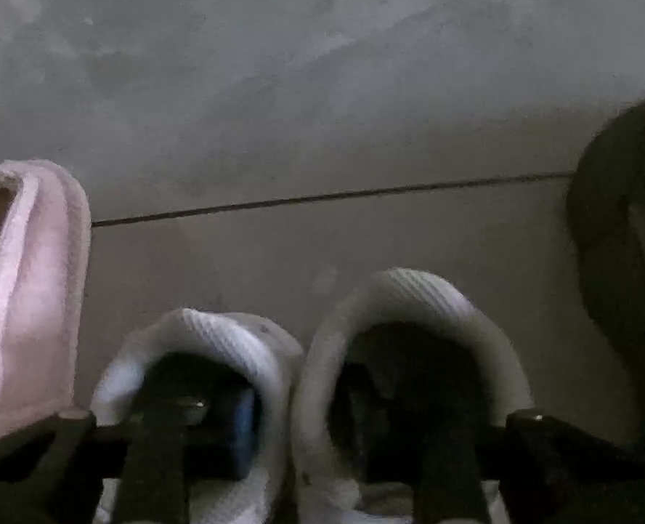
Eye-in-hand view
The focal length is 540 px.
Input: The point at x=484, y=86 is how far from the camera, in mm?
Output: Estimated at 239 mm.
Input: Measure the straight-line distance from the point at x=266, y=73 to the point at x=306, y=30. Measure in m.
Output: Best guess: 0.034 m.
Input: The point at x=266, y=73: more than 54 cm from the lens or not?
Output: Nope
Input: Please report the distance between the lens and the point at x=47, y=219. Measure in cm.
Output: Somewhere near 18.5 cm.
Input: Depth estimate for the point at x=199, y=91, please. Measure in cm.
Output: The camera is 26.0 cm from the point at x=199, y=91.
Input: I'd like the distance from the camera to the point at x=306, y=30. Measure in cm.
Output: I'd say 26.5 cm.
